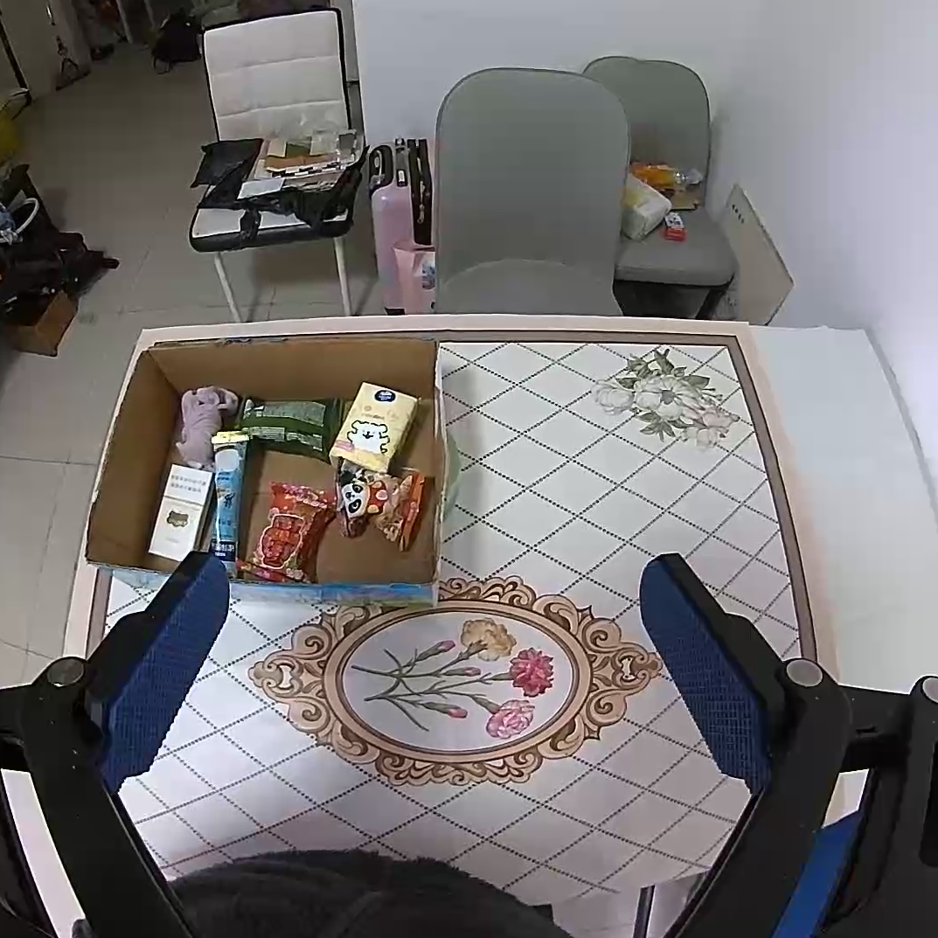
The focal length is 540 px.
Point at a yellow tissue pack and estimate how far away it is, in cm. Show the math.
Pixel: (376, 427)
Edges: (347, 415), (406, 442)
Size in pixels = √((406 − 347)² + (442 − 415)²) = 65 px
Physical size ≈ 7.0 cm
Distance from the camera = focal length × physical size / size in pixels = 540 × 7.0 / 65 = 58.2 cm
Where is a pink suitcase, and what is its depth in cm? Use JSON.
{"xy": [402, 226], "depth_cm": 129.9}
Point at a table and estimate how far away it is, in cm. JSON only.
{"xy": [612, 462], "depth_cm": 60.6}
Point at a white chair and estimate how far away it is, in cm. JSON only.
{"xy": [274, 74], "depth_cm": 129.5}
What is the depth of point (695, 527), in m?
0.562
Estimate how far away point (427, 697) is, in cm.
47.6
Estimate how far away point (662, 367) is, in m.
0.675
